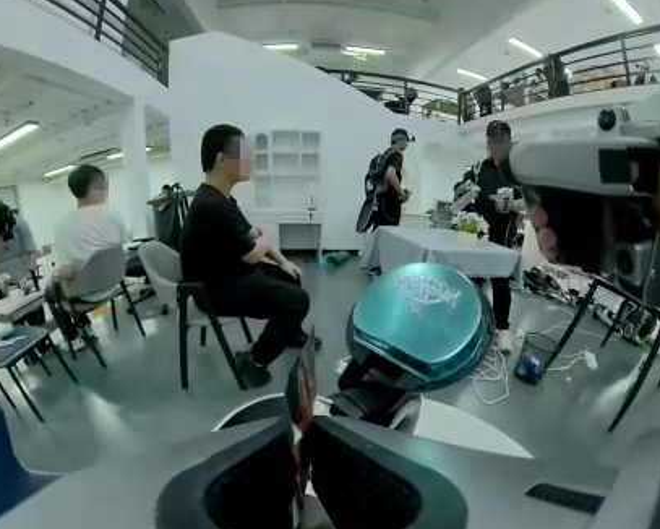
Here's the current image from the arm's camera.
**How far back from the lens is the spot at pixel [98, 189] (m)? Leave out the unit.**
1.14

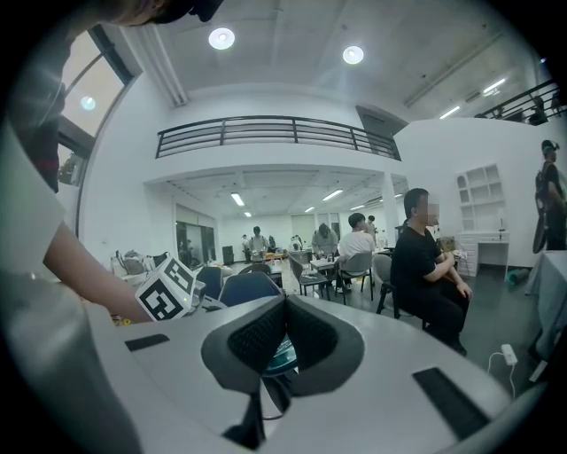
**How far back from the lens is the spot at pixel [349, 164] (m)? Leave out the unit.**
2.68

